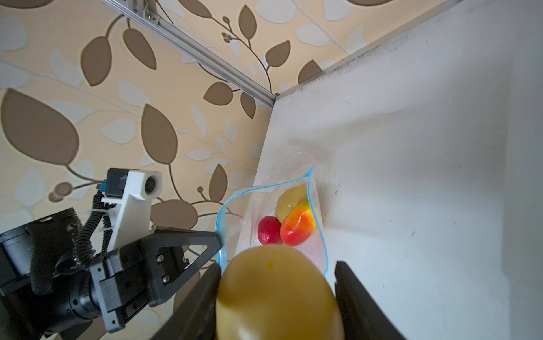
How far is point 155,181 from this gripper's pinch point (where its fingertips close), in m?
0.208

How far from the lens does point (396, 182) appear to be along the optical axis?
0.876ft

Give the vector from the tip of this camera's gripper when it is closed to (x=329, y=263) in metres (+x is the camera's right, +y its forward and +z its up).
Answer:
(0.083, 0.216, -0.098)

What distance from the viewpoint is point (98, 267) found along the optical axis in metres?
0.176

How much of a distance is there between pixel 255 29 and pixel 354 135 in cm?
33.6

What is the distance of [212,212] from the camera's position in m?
0.597

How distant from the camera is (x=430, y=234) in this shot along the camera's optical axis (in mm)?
220

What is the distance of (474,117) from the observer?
0.221 metres

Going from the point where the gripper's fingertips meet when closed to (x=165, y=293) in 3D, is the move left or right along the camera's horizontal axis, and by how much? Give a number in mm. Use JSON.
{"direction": "left", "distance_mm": 117}

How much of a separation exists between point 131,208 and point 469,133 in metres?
0.394

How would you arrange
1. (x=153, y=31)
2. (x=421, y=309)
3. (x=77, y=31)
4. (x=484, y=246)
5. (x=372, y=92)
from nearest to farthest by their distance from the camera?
(x=484, y=246)
(x=421, y=309)
(x=372, y=92)
(x=77, y=31)
(x=153, y=31)

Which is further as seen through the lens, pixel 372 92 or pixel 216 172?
pixel 216 172

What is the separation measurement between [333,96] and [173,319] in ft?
1.444

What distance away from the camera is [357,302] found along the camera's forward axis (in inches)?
2.72

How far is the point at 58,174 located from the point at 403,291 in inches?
25.85

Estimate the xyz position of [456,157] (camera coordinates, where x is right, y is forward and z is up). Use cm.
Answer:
(20.7, 22.2, 0.8)

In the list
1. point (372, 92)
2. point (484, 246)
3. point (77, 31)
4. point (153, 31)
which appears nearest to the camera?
point (484, 246)

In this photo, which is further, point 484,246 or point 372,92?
point 372,92

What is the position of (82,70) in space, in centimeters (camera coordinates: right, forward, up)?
(-44.7, 43.4, 20.2)

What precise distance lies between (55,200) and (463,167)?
712mm

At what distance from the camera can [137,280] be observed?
7.58 inches

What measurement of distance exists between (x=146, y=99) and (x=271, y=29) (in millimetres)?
362

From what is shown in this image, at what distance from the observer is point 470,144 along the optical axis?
0.709ft

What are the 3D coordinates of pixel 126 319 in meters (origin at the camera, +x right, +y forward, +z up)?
(-0.143, 0.179, -0.135)

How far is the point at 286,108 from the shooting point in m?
0.579

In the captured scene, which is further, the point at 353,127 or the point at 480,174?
the point at 353,127

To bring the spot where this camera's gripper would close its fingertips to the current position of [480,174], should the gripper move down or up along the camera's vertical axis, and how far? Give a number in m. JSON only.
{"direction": "up", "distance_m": 0.041}
